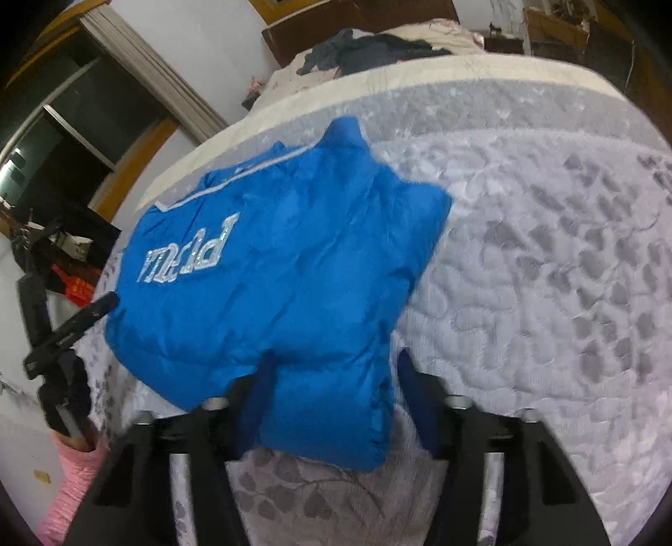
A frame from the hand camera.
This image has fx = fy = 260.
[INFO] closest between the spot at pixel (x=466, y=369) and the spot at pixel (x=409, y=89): the spot at pixel (x=466, y=369)
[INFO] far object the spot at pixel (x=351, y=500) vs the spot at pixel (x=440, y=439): the spot at pixel (x=351, y=500)
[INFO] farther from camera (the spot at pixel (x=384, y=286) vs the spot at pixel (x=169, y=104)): the spot at pixel (x=169, y=104)
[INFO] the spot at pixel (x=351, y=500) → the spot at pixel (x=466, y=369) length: 11.8 cm
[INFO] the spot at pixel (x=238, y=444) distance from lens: 6.7 cm
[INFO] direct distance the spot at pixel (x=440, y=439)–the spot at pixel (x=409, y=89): 42.0 cm
